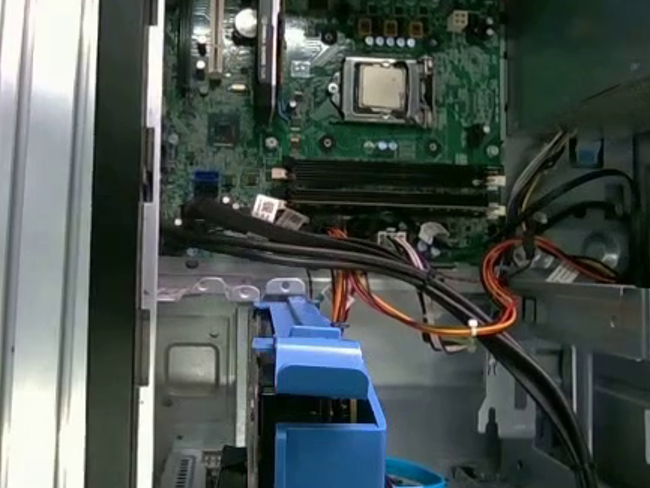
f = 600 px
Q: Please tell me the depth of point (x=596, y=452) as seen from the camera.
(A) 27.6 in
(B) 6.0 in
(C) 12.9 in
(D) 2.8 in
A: (C) 12.9 in
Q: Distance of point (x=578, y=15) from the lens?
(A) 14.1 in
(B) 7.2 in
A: (A) 14.1 in
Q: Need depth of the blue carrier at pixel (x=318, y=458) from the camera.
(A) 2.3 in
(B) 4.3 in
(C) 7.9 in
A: (B) 4.3 in
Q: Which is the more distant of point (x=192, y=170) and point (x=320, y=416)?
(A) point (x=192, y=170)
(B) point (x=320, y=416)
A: (A) point (x=192, y=170)
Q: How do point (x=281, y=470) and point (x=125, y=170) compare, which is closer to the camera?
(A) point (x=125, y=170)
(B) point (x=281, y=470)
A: (B) point (x=281, y=470)
